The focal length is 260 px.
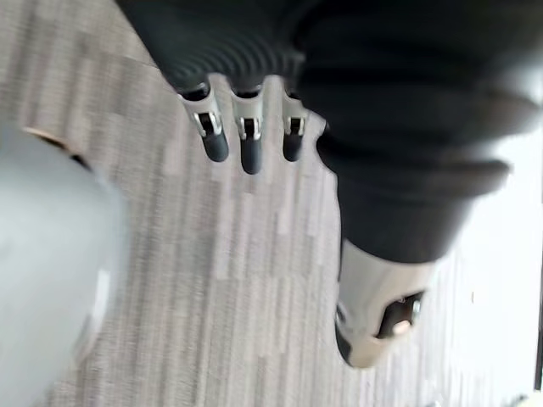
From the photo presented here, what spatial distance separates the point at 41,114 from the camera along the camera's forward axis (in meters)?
0.454

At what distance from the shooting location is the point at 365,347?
0.252 feet

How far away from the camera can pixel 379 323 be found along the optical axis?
0.234 feet

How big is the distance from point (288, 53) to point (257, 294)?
2.255 feet

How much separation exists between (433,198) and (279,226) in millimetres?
687

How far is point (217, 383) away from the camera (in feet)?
2.054

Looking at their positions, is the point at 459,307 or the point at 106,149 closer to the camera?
the point at 106,149

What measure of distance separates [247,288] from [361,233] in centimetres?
65.5

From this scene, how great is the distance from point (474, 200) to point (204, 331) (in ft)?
2.174

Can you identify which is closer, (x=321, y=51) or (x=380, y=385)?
(x=321, y=51)

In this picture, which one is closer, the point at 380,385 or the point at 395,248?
the point at 395,248

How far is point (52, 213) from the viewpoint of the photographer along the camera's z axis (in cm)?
14.8

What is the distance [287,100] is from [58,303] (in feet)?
0.608

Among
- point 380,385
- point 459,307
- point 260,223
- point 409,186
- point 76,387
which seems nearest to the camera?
point 409,186

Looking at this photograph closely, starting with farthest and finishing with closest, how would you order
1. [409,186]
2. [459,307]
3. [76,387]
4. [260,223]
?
[459,307] → [260,223] → [76,387] → [409,186]

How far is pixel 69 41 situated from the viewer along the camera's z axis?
0.480 metres

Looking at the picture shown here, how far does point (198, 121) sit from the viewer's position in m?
0.151

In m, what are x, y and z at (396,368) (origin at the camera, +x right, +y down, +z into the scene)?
(0.457, 0.611, 0.996)

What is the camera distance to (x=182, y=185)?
0.589m

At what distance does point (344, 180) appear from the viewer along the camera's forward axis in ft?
0.199

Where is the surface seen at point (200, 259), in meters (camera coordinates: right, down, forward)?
(-0.187, 0.115, 0.611)

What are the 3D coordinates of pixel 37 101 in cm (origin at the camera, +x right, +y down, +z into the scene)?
(-42.8, -19.4, 45.2)

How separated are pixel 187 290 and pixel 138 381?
0.644 ft
